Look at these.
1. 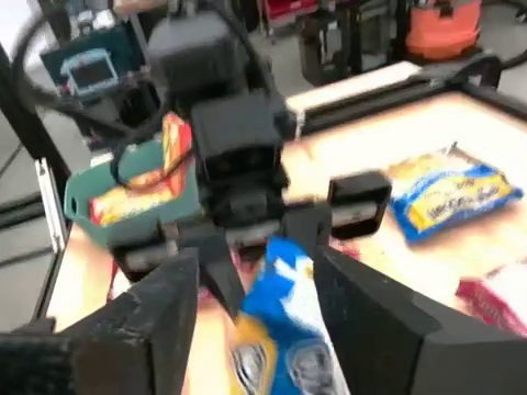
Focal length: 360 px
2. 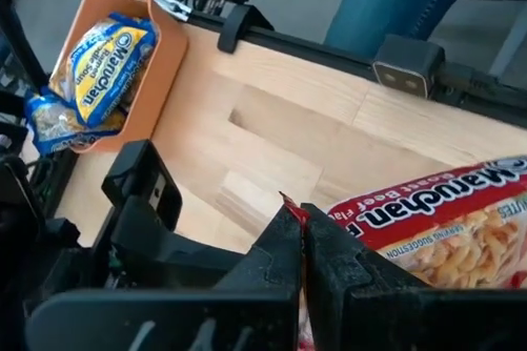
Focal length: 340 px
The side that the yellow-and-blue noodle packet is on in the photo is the left.
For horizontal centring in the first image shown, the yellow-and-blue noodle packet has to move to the left.
